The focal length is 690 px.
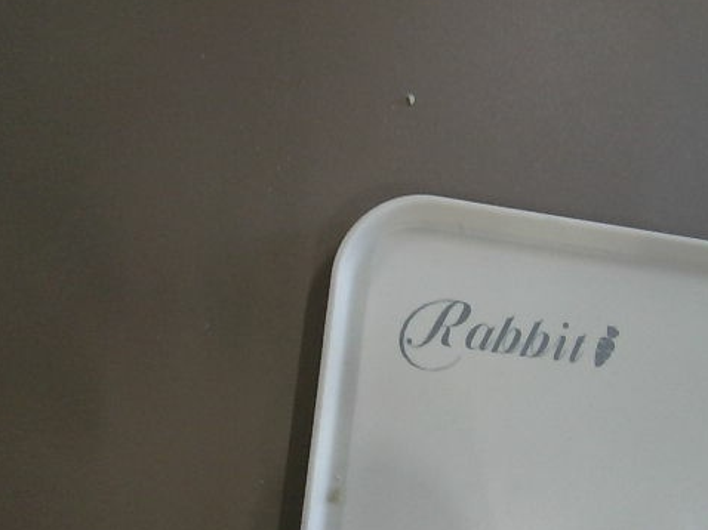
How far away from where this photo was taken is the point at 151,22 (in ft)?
0.873

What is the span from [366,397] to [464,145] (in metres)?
0.107

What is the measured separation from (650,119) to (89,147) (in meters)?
0.226

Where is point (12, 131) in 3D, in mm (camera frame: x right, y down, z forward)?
(-122, -48, 252)

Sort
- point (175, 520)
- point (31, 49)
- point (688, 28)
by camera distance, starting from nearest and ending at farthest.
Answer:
point (175, 520)
point (31, 49)
point (688, 28)

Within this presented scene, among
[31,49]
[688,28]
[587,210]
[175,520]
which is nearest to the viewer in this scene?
[175,520]

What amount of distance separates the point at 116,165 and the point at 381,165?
0.323 ft

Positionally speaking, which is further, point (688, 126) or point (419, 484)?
point (688, 126)

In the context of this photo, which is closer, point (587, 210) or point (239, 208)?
point (239, 208)

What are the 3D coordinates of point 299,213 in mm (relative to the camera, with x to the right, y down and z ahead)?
(-20, -19, 262)

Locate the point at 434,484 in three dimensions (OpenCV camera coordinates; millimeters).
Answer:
(30, 81, 251)

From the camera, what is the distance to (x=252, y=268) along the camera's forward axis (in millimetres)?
256

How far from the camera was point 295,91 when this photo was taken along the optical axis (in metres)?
0.270

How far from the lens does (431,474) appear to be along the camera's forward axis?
251 mm

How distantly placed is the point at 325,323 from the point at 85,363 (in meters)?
0.085

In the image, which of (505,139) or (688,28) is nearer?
(505,139)

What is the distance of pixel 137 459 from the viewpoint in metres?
0.239

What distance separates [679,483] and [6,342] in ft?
0.840

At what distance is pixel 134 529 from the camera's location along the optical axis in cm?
23.5

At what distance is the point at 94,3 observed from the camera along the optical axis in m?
0.264

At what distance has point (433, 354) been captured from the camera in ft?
0.850

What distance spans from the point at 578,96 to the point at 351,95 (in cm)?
9.6

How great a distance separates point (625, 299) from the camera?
0.275m
